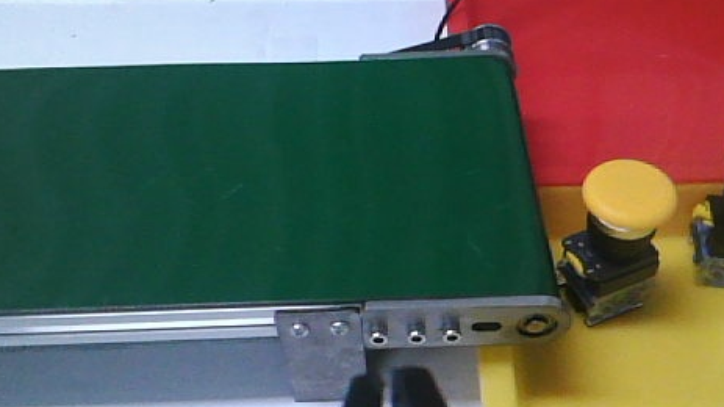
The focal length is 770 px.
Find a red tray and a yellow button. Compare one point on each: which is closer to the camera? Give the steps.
Red tray: at (671, 36), depth: about 51.1 cm
Yellow button: at (627, 191), depth: about 31.8 cm
Compare the depths: 31.8 < 51.1
Closer: yellow button
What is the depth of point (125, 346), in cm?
31.2
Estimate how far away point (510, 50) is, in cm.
40.0
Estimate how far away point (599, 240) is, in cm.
33.3
